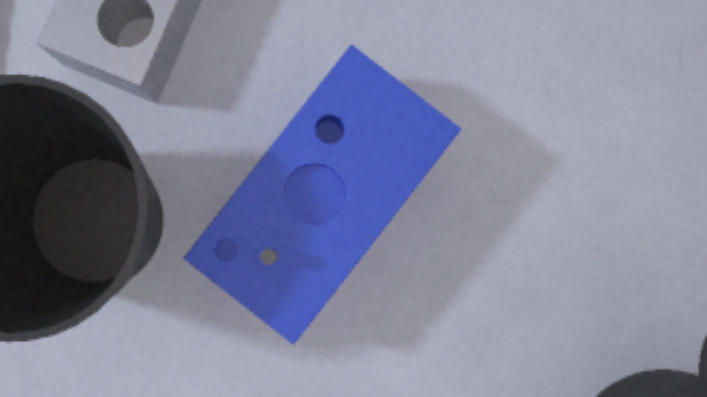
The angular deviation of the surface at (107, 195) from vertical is 90 degrees.
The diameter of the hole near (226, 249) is 9 mm.
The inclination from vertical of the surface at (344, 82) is 90 degrees.
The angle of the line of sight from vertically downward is 6 degrees.
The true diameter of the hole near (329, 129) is 12 mm.
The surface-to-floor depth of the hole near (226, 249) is 5 mm.
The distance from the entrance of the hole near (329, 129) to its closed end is 15 mm.
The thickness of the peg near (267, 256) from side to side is 6 mm.
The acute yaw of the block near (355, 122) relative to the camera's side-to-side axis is 52 degrees.
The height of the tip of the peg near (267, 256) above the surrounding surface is 16 mm.
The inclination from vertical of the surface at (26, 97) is 8 degrees.
